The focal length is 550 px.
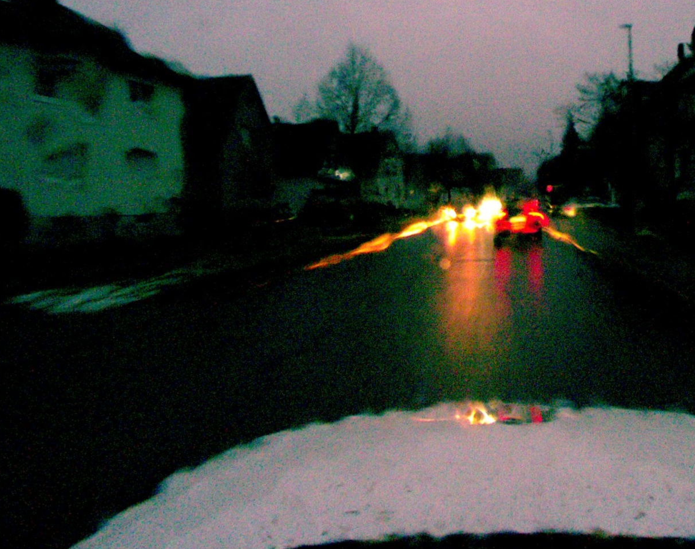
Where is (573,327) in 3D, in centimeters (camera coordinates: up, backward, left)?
(-68, -630, -267)

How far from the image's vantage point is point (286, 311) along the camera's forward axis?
8.69 metres

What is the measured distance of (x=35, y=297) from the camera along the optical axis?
11036 mm

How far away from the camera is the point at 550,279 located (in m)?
10.0

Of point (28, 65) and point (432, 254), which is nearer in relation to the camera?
point (432, 254)

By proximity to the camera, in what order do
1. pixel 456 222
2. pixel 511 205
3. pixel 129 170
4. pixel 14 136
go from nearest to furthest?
pixel 511 205, pixel 14 136, pixel 129 170, pixel 456 222

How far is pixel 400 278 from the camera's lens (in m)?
11.3

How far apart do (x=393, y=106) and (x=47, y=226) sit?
54.7 ft

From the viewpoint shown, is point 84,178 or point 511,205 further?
point 84,178

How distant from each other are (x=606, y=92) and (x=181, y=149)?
756 inches

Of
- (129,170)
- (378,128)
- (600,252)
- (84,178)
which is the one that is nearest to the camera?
(600,252)

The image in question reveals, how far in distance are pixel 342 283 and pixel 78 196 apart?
1543 cm

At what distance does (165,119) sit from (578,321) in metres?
23.8

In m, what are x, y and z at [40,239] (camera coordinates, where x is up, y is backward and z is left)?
(1.31, -22.04, 9.65)

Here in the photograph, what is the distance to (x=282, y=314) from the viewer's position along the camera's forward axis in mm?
8655

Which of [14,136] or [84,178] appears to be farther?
[84,178]

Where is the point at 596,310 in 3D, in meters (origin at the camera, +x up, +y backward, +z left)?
(-0.55, -7.06, -3.34)

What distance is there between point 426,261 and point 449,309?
6739 millimetres

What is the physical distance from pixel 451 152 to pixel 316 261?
2131 inches

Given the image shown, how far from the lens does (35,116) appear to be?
2151 centimetres

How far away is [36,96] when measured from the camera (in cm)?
2178

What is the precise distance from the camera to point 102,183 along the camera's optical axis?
78.6 ft

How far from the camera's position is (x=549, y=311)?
712 cm
